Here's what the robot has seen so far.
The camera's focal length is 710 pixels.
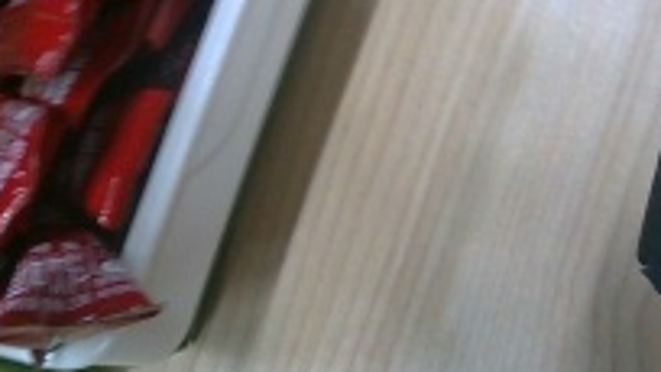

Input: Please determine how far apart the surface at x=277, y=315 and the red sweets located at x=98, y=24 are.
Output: Approx. 3.8 in.
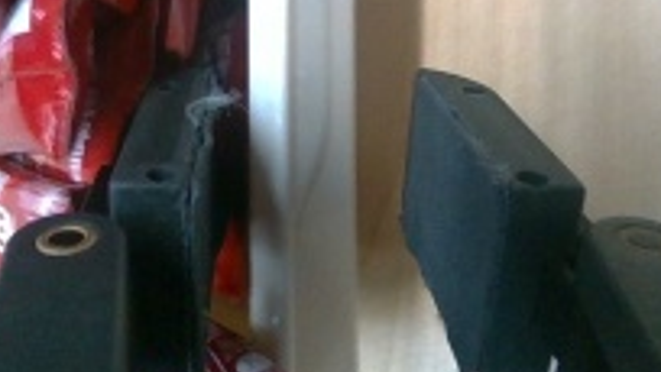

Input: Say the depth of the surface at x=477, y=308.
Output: Approx. 3.3 in.
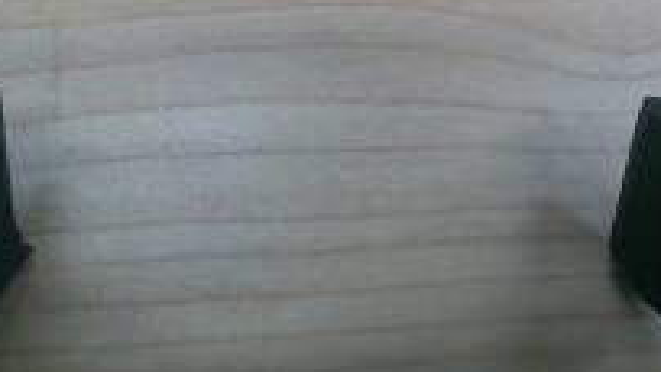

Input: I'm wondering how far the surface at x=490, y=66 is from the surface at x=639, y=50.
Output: Approx. 1.0 in.
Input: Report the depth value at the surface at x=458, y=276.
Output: Approx. 4.1 in.
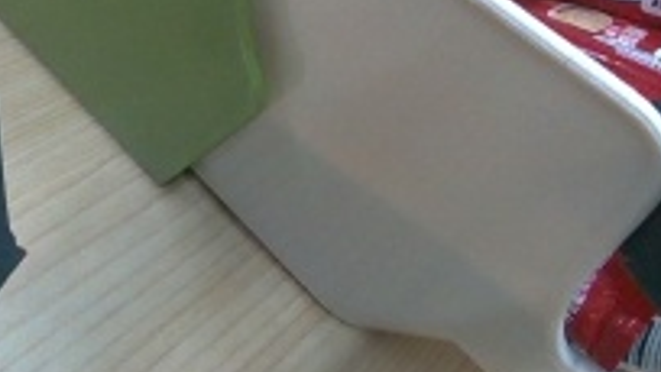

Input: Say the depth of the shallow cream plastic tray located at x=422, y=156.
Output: Approx. 4.3 in.
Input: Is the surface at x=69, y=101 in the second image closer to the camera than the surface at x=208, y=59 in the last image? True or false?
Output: True.
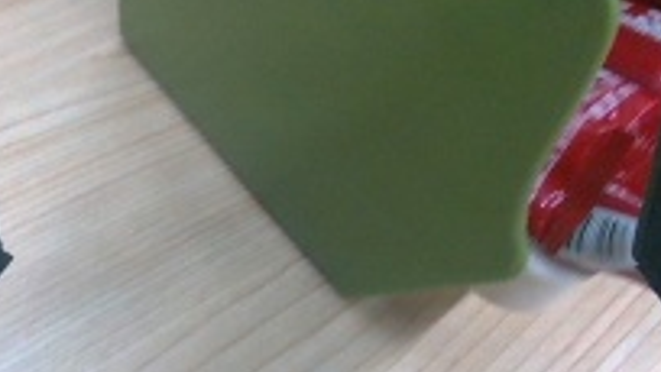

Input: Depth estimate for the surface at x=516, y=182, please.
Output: Approx. 5.1 in.
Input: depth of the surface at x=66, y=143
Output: Approx. 8.4 in.
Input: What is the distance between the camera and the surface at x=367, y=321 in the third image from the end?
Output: Approx. 3.9 in.
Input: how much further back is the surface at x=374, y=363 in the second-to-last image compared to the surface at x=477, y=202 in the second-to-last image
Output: Approx. 3.0 in.
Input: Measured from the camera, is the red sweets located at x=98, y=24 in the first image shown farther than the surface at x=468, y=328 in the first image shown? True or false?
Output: False.
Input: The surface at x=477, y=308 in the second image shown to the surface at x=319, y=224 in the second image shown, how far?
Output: Approx. 1.1 in.
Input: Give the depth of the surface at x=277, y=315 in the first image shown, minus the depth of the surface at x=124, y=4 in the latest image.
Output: -1.2 in.
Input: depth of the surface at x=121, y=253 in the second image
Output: Approx. 2.7 in.
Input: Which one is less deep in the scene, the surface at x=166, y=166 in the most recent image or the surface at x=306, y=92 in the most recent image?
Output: The surface at x=306, y=92 in the most recent image.
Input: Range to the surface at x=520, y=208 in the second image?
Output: Approx. 3.0 in.
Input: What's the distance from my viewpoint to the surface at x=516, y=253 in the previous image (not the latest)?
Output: Approx. 4.3 in.
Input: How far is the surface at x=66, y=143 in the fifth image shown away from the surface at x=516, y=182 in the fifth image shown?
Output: Approx. 5.6 in.
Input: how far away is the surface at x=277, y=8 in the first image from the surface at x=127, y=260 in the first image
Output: Approx. 2.2 in.
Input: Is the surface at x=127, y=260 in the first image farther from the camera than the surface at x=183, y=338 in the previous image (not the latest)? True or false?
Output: False.
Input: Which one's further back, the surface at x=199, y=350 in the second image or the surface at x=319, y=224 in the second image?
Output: The surface at x=319, y=224 in the second image.
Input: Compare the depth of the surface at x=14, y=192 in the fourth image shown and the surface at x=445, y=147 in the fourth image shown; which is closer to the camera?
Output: The surface at x=445, y=147 in the fourth image shown.
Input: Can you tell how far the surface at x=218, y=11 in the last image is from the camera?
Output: Approx. 7.0 in.
